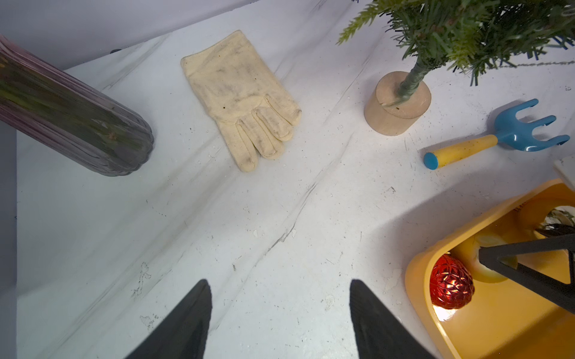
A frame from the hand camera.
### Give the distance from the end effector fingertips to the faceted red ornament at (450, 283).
around 24.3 cm

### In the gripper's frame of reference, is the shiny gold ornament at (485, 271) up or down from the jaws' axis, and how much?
down 11.3 cm

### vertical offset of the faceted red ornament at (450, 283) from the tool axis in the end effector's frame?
down 11.8 cm

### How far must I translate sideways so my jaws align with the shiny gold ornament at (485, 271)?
right 23.9 cm

